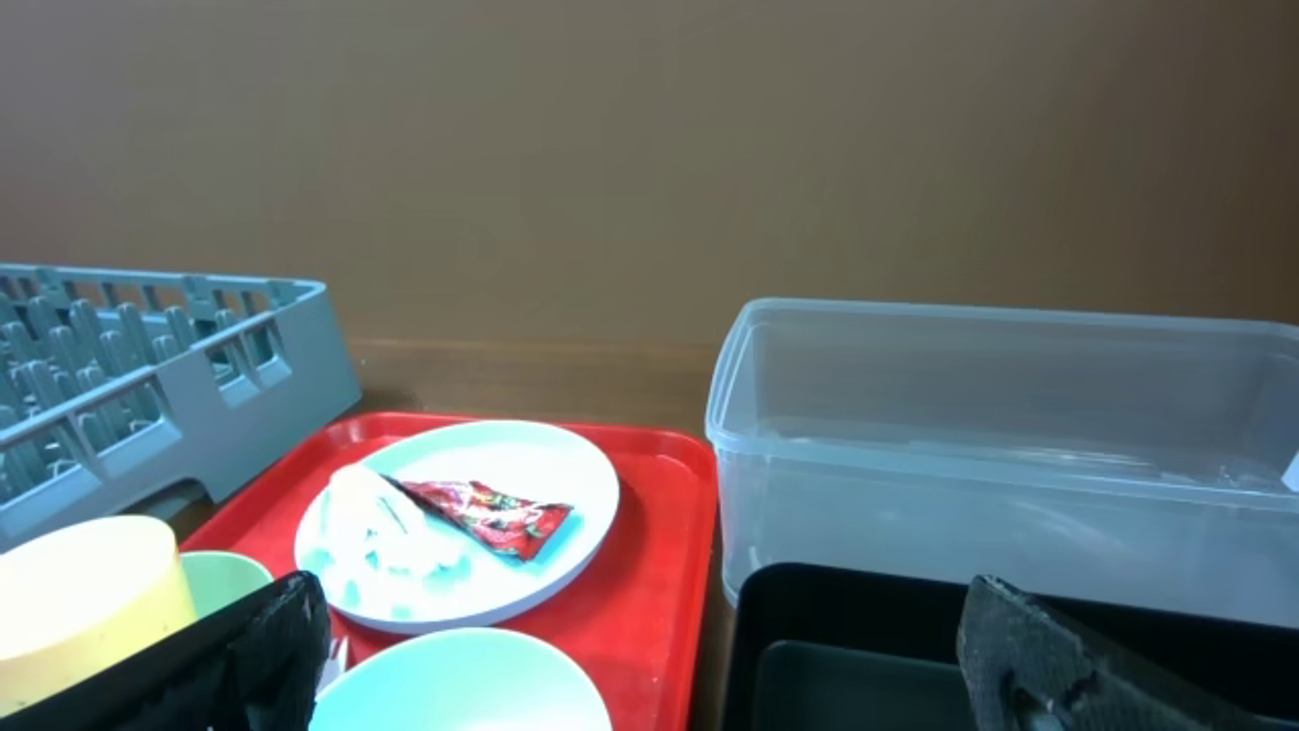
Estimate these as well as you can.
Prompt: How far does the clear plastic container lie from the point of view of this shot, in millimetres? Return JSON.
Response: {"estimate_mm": 407}

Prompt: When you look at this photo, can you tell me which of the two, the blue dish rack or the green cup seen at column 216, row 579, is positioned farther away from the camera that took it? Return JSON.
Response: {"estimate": "blue dish rack"}

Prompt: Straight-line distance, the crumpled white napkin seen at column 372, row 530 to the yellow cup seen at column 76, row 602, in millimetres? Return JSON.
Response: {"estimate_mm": 153}

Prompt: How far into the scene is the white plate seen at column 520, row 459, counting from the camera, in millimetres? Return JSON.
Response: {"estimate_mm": 450}

